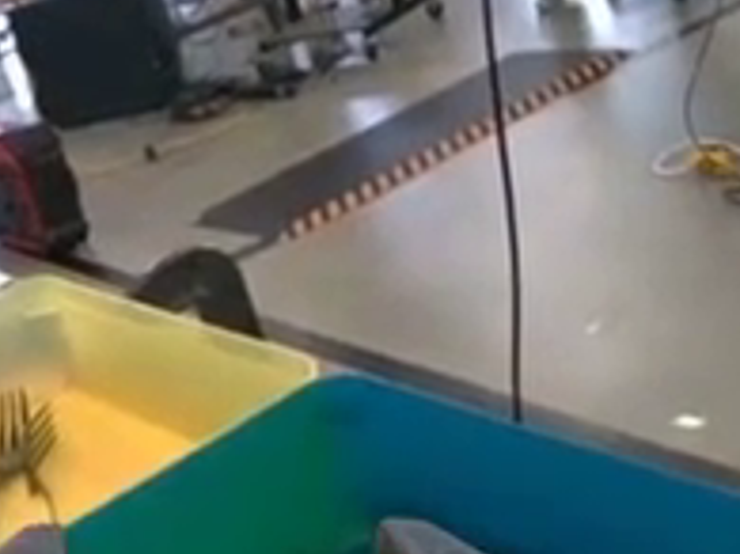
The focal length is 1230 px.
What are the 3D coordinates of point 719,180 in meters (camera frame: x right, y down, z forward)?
(0.729, -0.203, 2.867)

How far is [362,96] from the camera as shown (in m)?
4.155

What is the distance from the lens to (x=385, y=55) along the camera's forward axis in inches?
180.40

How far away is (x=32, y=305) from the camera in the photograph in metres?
0.674

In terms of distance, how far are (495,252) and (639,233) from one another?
29.1 centimetres

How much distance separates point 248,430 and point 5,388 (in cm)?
26.9

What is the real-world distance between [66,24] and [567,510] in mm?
4419

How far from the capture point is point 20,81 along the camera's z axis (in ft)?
15.928

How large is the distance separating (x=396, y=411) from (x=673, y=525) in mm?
115

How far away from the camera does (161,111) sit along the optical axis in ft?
15.196

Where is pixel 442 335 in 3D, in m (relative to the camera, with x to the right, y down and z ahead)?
(0.126, 0.117, 2.453)

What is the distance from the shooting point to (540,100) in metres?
3.697

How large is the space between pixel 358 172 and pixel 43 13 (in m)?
1.738

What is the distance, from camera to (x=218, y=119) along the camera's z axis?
432.2cm

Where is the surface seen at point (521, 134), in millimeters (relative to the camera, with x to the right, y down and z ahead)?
(381, -377, 3463)

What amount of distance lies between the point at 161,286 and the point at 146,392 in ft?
0.263

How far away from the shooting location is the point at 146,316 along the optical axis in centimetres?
59.8

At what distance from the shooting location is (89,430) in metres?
0.618
